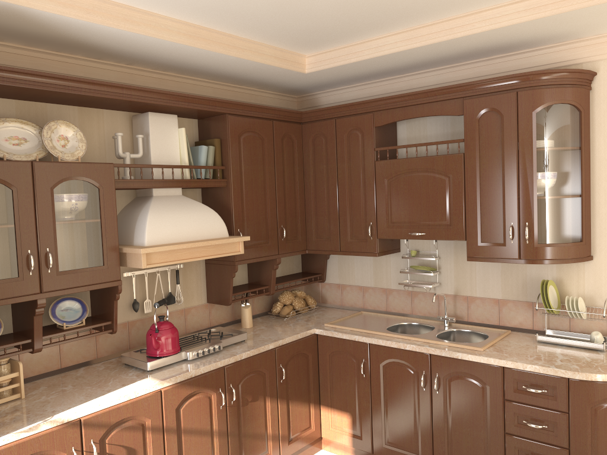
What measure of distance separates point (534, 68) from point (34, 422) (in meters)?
3.10

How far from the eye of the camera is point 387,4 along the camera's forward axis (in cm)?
250

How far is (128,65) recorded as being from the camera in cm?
302

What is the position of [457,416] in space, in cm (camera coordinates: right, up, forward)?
(84, -103, 287)

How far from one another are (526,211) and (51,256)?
2.40m

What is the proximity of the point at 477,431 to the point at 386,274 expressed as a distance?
128cm

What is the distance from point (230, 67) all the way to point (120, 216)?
1.10 meters

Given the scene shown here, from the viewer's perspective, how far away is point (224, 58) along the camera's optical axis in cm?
297

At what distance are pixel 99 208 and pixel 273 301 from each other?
1.73 m

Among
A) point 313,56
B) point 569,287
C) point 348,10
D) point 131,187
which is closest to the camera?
point 348,10

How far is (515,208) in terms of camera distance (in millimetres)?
2874

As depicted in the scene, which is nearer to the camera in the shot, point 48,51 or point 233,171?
point 48,51

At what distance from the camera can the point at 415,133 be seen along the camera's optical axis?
3.56 meters

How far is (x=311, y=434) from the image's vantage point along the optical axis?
3.43 metres

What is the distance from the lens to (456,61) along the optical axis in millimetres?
3250

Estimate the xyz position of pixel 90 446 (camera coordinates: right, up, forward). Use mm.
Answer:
(-918, -946, 2270)

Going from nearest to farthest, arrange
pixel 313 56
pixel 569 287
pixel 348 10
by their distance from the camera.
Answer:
pixel 348 10, pixel 569 287, pixel 313 56

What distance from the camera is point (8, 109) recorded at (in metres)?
2.57

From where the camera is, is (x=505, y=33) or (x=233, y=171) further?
(x=233, y=171)

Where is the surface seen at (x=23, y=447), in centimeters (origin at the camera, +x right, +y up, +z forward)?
(-110, -86, 206)

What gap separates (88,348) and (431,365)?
1.90 meters

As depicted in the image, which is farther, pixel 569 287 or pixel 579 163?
pixel 569 287

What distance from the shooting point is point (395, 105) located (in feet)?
10.8
